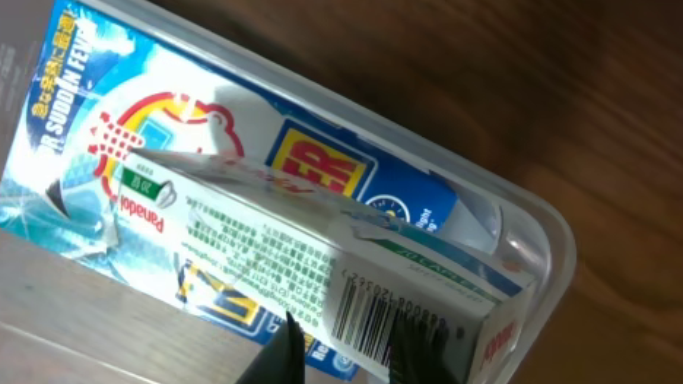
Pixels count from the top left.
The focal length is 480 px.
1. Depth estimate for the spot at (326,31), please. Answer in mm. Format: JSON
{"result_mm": 206}
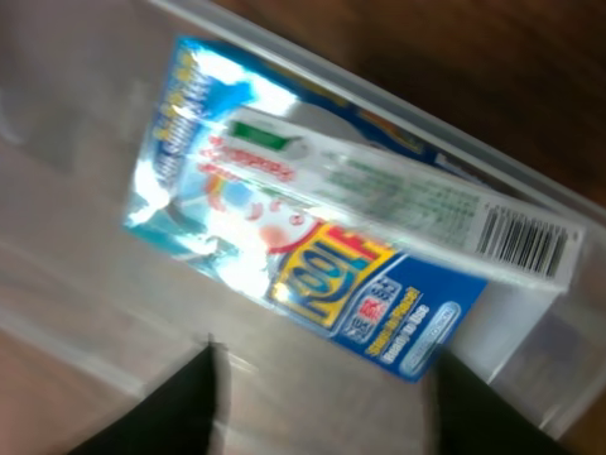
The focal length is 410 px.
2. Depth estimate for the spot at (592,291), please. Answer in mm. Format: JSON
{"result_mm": 205}
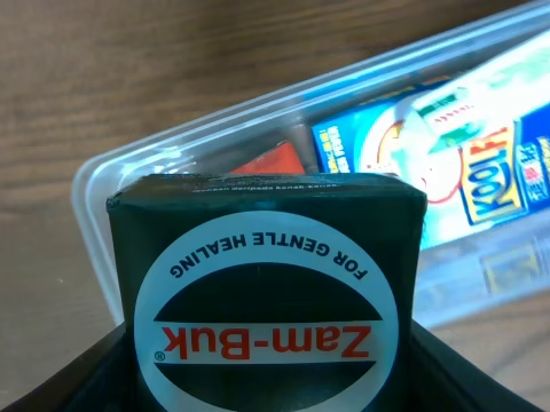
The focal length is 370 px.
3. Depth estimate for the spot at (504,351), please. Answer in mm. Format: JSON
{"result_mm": 298}
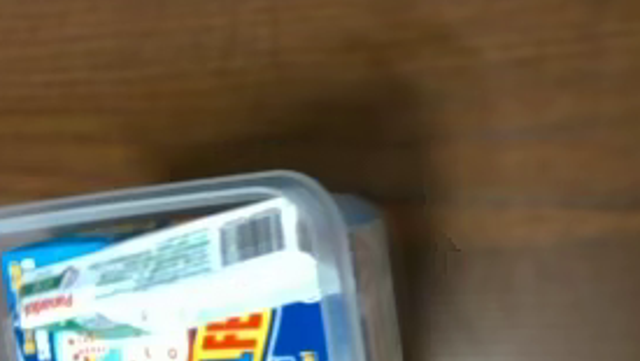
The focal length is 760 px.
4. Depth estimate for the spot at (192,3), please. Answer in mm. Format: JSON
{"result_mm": 363}
